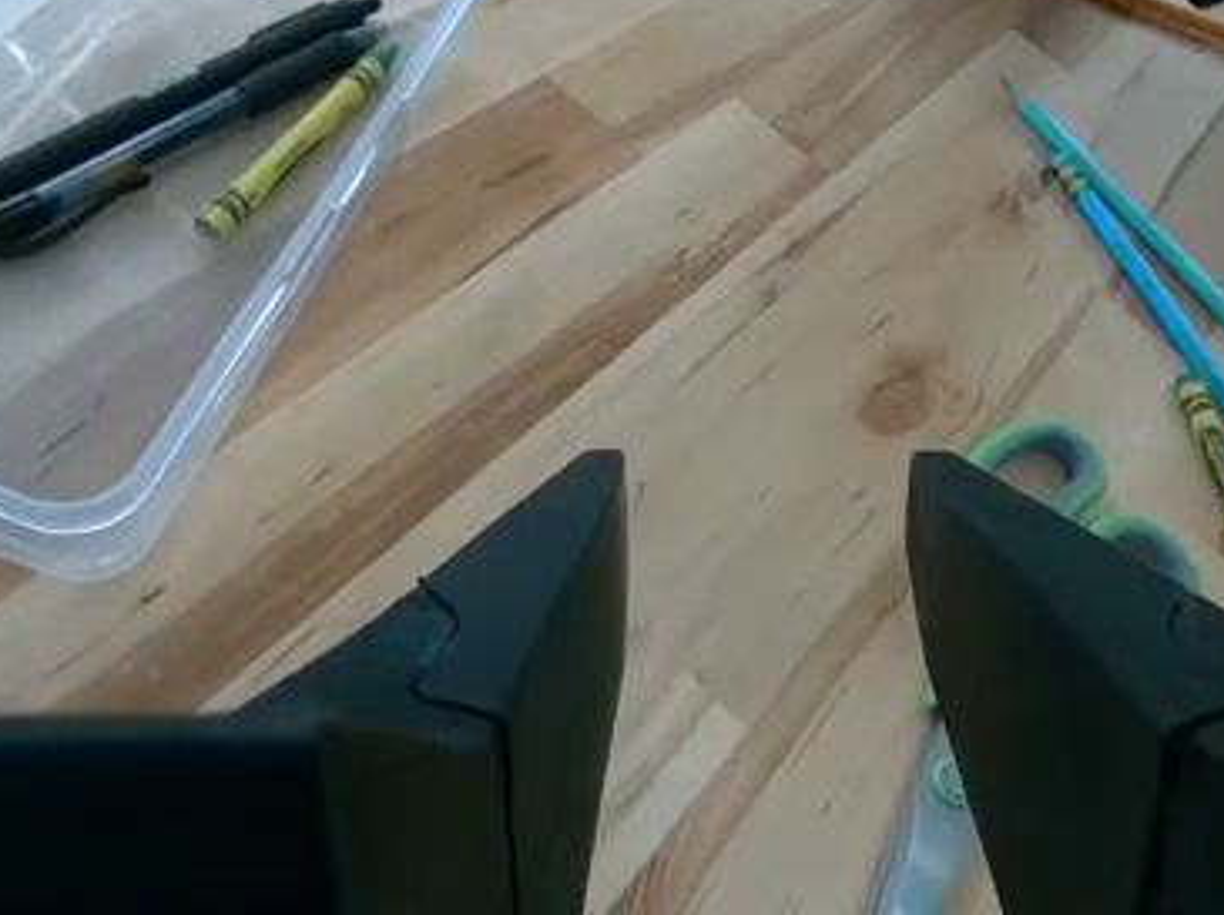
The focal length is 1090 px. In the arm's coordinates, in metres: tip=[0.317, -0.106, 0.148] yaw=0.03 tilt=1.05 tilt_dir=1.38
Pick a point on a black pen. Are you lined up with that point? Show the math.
Black pen: at (149, 108)
Spot straight below the gripper: (476, 839)
Offset right in the picture ≈ -0.108 m
Offset up in the picture ≈ 0.168 m
Picture right, in the arm's axes = (cos(yaw), sin(yaw)) = (cos(0.03), sin(0.03)) = (1.000, 0.030)
Picture up, in the arm's axes = (-sin(yaw), cos(yaw)) = (-0.030, 1.000)
Move = offset right × picture right + offset up × picture up = -0.108 × (1.000, 0.030) + 0.168 × (-0.030, 1.000) = (-0.113, 0.165) m
New position = tip + move = (0.317, -0.106) + (-0.113, 0.165) = (0.204, 0.059) m
Length of the move = √((-0.113)² + 0.165²) = 0.200 m
Lined up (within 0.02 m)? 0.200 ≥ 0.02, so no
